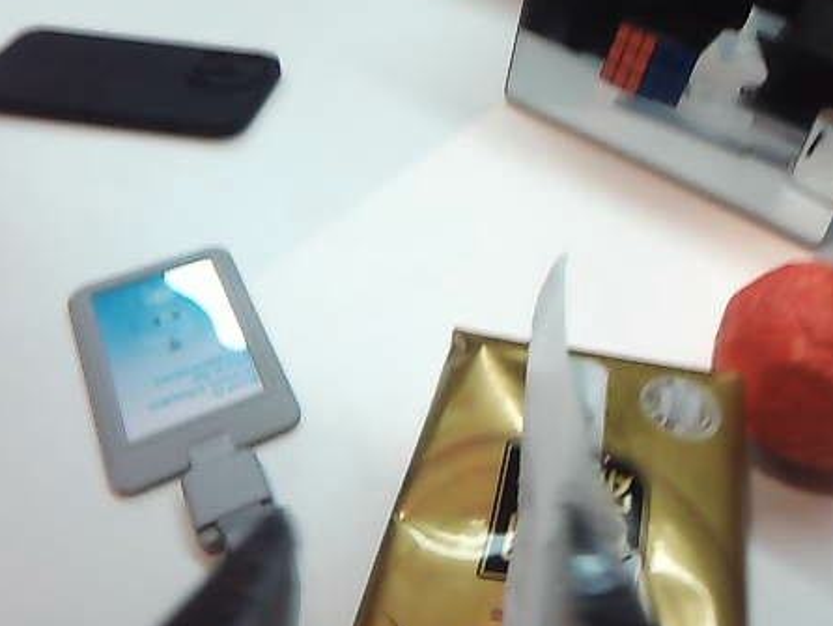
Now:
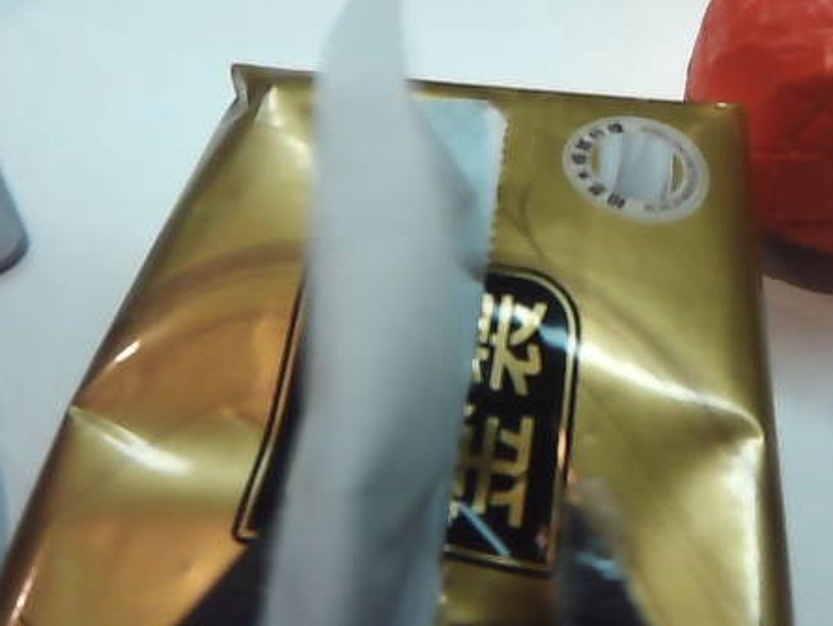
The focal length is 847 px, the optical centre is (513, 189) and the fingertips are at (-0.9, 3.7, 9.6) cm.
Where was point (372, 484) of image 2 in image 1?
[556, 543]
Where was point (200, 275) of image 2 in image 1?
[454, 448]
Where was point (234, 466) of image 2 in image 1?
[476, 543]
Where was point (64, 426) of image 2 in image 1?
[390, 523]
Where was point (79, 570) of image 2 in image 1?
[408, 592]
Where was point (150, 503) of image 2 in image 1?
[438, 560]
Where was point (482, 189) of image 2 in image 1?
[597, 412]
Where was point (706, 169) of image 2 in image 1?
[719, 411]
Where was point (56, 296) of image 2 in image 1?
[321, 449]
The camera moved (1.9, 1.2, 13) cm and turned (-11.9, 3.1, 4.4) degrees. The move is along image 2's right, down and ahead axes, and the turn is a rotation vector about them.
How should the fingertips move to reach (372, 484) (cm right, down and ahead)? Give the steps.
Same point in image 1: (556, 543)
Lens distortion: small
With the camera's turn undone = (556, 543) rotated by (11.9, -3.1, -4.4) degrees = (528, 348)
Parallax in x = 528 - 372 = 156 px
Pixels from centre = 528 - 513 = 15 px
Depth = (focal length × move right - pixels from centre × move ahead) / parallax = (847 × 1.9 - 15 × 13) / 156 = (1609.3 - 195) / 156 = 1414.3 / 156 = 9.1 cm
Right of the camera = (x - centre x) × depth / focal length = (372 - 513) × 9.1 / 847 = -1.5 cm
Down from the camera = (y - centre y) × depth / focal length = (484 - 189) × 9.1 / 847 = 3.2 cm
Offset = (right, down, depth) - fingertips = (-1.5, 3.2, 9.1) - (-0.9, 3.7, 9.6) = (-0.6, -0.5, -0.5) cm
Would the fingertips close on that exact spot? yes
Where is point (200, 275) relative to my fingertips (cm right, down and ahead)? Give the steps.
Same point in image 1: (454, 448)
Lens distortion: small
With the camera's turn undone = (454, 448) rotated by (11.9, -3.1, -4.4) degrees = (424, 271)
Parallax in x = 424 - 200 = 224 px
Pixels from centre = 424 - 513 = -89 px
Depth = (focal length × move right - pixels from centre × move ahead) / parallax = (847 × 1.9 - (-89) × 13) / 224 = (1609.3 - (-1157)) / 224 = 2766.3 / 224 = 12.3 cm
Right of the camera = (x - centre x) × depth / focal length = (200 - 513) × 12.3 / 847 = -4.5 cm
Down from the camera = (y - centre y) × depth / focal length = (275 - 189) × 12.3 / 847 = 1.2 cm
Offset = (right, down, depth) - fingertips = (-4.5, 1.2, 12.3) - (-0.9, 3.7, 9.6) = (-3.6, -2.5, 2.7) cm
Would the fingertips close on that exact spot? no
